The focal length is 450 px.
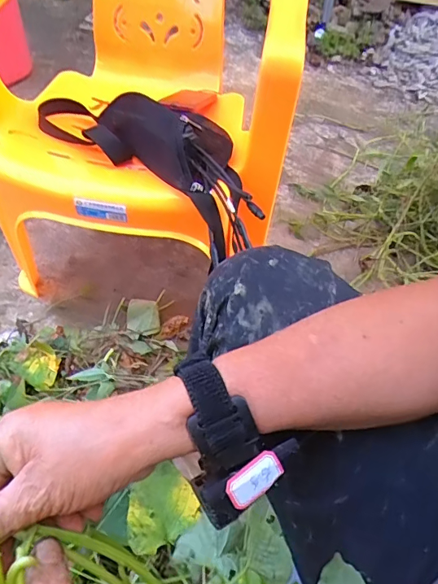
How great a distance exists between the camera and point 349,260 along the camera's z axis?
3.383 ft

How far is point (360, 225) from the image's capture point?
1.059 meters

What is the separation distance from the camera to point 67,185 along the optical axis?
0.688 meters

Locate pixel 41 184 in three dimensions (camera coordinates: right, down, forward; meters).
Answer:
(-0.269, -0.164, 0.689)

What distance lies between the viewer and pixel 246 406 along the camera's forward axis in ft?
0.831

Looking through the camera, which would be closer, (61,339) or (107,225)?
(107,225)

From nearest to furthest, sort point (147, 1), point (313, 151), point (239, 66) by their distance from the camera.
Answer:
1. point (147, 1)
2. point (313, 151)
3. point (239, 66)

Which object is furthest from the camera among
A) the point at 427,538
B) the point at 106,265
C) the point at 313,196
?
the point at 313,196

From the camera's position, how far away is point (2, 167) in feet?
2.252

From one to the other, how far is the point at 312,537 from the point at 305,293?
183mm

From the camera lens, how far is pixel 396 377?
0.263 m

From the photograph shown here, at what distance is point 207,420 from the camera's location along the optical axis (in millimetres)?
248

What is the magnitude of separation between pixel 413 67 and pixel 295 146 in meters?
0.603

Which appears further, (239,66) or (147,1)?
(239,66)

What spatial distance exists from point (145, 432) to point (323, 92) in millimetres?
1538

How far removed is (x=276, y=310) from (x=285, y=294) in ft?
0.045

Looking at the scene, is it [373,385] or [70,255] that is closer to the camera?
[373,385]

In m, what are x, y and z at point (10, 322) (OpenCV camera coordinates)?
(-0.420, 0.061, 0.912)

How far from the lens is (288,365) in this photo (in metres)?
0.264

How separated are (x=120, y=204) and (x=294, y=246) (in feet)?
1.768

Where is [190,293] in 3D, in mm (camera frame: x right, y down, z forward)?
(-60, 3, 972)

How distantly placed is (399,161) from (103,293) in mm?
740

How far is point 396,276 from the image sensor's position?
3.248 feet
